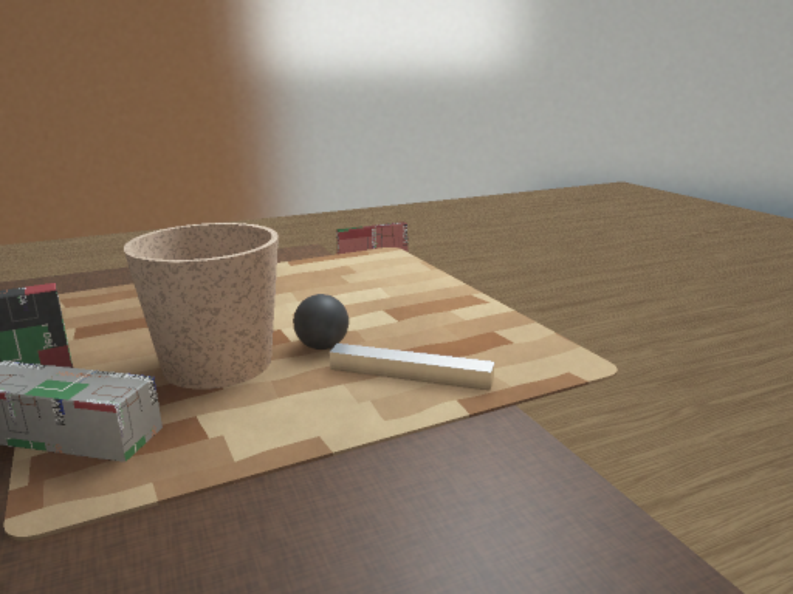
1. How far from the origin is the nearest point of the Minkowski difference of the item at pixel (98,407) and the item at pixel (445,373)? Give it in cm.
11
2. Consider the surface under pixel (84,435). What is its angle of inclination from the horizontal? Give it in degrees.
90
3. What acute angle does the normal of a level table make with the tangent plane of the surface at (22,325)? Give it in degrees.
0
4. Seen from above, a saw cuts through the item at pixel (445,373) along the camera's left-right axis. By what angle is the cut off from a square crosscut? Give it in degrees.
72
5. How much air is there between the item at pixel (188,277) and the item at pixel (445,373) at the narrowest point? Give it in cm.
4
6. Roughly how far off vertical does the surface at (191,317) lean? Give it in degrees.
7
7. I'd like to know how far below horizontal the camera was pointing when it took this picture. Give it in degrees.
20
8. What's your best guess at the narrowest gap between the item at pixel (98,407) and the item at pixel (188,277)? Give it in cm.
4
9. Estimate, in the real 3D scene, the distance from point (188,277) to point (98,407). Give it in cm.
9
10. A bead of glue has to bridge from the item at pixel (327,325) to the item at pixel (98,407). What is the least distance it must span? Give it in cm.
11
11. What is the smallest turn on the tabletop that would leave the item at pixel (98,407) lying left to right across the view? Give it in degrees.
13
